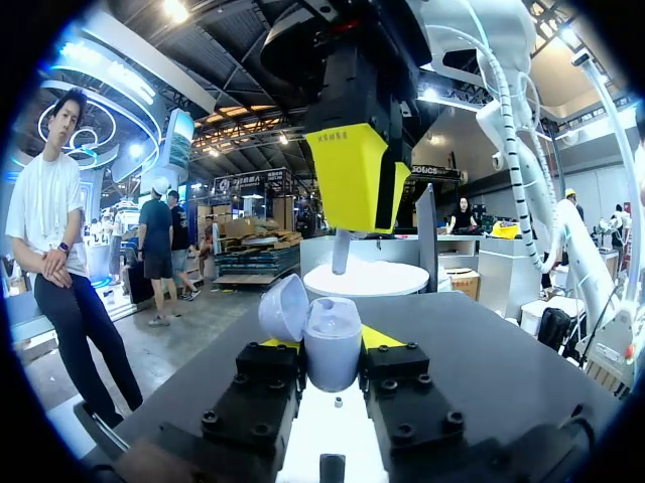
What's the spatial distance between pixel x=247, y=136 and the open lavender earbud case at x=332, y=343? Tell me briefly. -> Just about 5.73 m.
please estimate depth for pixel x=222, y=97
Answer in a sentence. -> The camera is 3.56 m from pixel x=222, y=97.
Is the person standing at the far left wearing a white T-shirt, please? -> Yes, the person at the far left is wearing a white T-shirt.
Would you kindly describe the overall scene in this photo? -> This is a wide-angle view of a large indoor hall that looks like an exhibition, with a high dark ceiling and bright lights. Black and yellow robotic equipment and a dark tabletop fill the foreground, with a big white robotic arm on the right. Several people are standing or walking in the background, near stacked materials and display booths.
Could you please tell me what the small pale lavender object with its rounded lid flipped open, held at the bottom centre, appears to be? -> An open earbud case
Which would the camera see as farther away: pixel x=473, y=335 or pixel x=285, y=126? Answer in a sentence. -> Pixel x=285, y=126 lies farther out.
Out of pixel x=247, y=136 and the open lavender earbud case at x=332, y=343, which one is the farther away? Answer in a sentence. -> That's pixel x=247, y=136.
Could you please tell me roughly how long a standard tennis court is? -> A standard tennis court is about 23.77 metres (78 feet) long.
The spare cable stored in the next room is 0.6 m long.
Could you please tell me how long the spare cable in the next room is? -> 0.6 m
